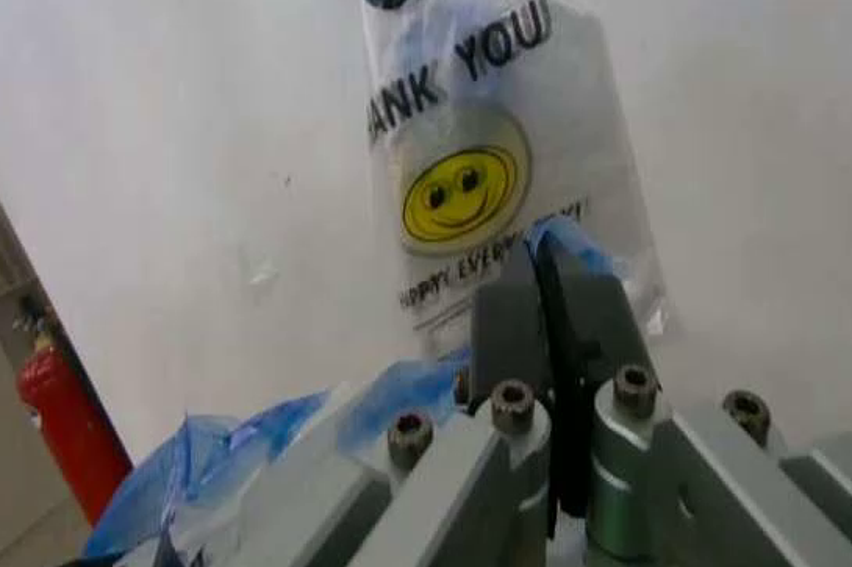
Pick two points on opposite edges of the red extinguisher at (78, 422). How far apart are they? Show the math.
True span ≈ 10.7 cm
Endpoints: (46, 440), (102, 410)
Apparent span = √((102 − 46)² + (440 − 410)²) = 64 px
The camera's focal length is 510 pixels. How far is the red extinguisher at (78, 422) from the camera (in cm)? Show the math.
Distance = focal length × true span / apparent span = 510 × 10.7 / 64 = 85.3 cm
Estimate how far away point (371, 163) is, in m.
0.562
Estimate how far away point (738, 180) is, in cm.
44.8
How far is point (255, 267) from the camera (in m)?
0.660
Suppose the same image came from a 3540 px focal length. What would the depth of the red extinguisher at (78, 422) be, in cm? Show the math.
Distance = focal length × true span / apparent span = 3540 × 10.7 / 64 = 591.8 cm
